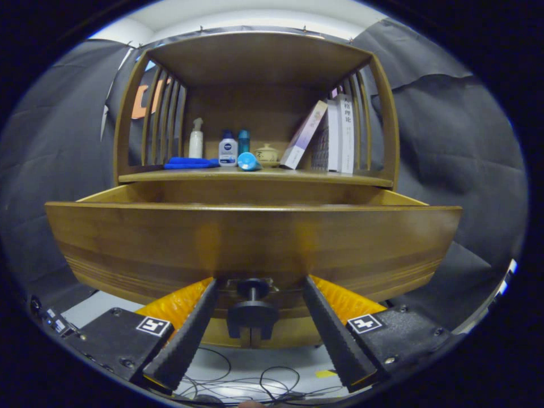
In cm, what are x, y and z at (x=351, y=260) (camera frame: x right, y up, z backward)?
(7.2, -5.8, -14.6)

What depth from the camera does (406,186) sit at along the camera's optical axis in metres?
0.858

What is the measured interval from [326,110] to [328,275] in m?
0.484

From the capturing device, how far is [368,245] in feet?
0.470

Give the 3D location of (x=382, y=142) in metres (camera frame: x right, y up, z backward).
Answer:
(0.691, 0.434, -0.910)

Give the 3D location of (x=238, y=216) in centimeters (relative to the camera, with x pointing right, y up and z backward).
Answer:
(-2.3, -1.0, -12.4)

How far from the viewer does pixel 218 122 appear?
55.6 cm

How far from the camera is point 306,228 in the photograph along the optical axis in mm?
132

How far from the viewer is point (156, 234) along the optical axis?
0.406 feet

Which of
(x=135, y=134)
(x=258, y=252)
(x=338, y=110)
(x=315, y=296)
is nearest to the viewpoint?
(x=315, y=296)

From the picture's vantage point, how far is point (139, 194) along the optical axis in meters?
0.295

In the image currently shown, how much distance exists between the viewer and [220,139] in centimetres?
57.5

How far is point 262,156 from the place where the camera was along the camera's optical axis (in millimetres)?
531

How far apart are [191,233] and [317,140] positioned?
1.771ft

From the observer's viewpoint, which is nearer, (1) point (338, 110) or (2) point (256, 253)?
(2) point (256, 253)

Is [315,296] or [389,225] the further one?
[389,225]

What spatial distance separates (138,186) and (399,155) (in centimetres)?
52.2

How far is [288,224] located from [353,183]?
21.6 centimetres

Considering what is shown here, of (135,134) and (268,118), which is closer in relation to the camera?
(268,118)

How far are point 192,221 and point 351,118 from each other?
1.633 ft

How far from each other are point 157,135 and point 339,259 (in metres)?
0.510

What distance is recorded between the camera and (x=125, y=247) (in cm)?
12.5

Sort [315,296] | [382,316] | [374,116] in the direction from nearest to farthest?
[382,316] → [315,296] → [374,116]
